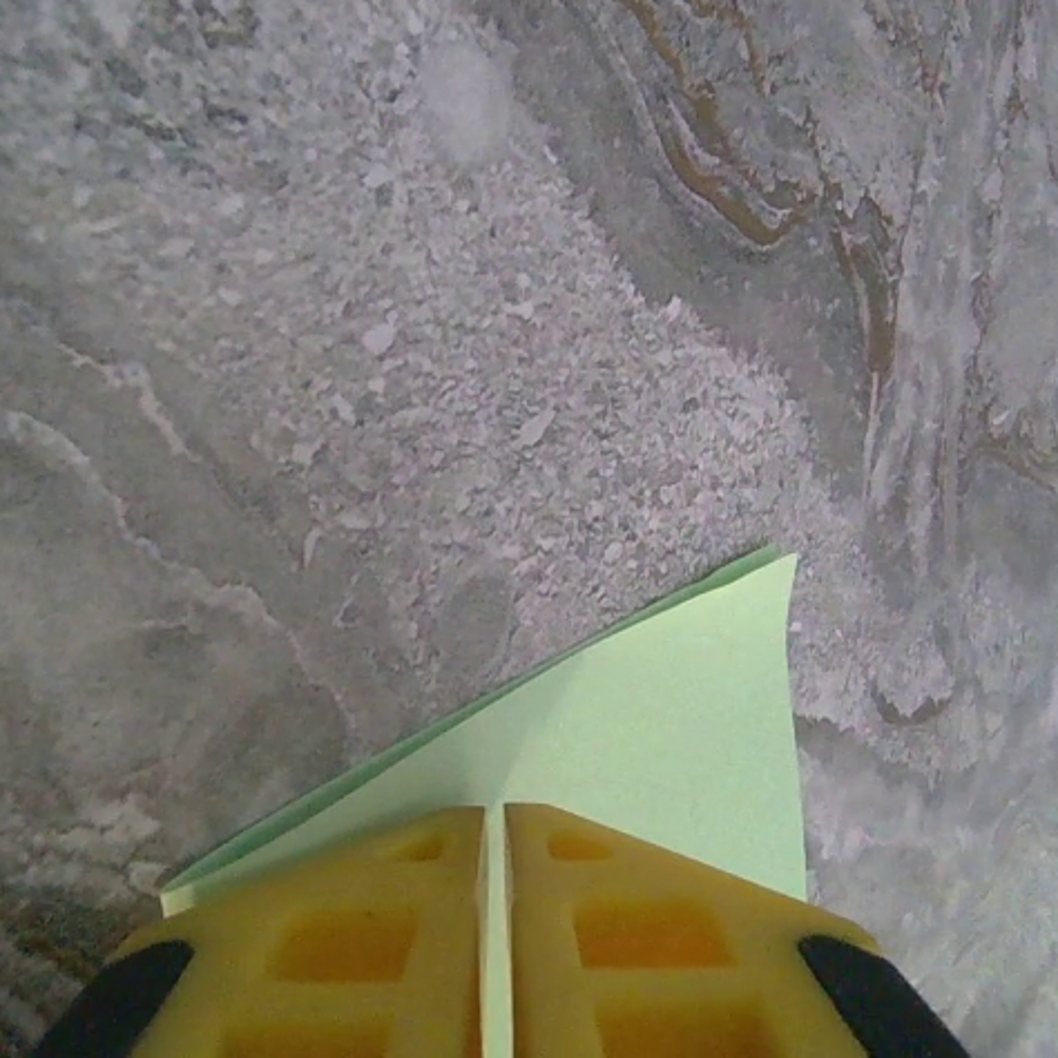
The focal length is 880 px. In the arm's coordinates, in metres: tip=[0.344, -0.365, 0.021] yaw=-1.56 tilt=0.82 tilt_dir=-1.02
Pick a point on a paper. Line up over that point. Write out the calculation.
Paper: at (652, 733)
Going straight down, the gripper lands at: (461, 839)
Gap right in the image ≈ 0.033 m
Gap up in the image ≈ 0.006 m
Image right, in the arm's axes = (cos(yaw), sin(yaw)) = (cos(-1.56), sin(-1.56)) = (0.011, -1.000)
Image up, in the arm's axes = (-sin(yaw), cos(yaw)) = (1.000, 0.011)
Move = gap right · image right + gap up · image up = 0.033 · (0.011, -1.000) + 0.006 · (1.000, 0.011) = (0.006, -0.033) m
Goal = tip + move = (0.344, -0.365) + (0.006, -0.033) = (0.350, -0.398) m
Length of the move = √(0.006² + (-0.033)²) = 0.034 m
Lined up before moving (within 0.02 m)? 0.034 ≥ 0.02, so no
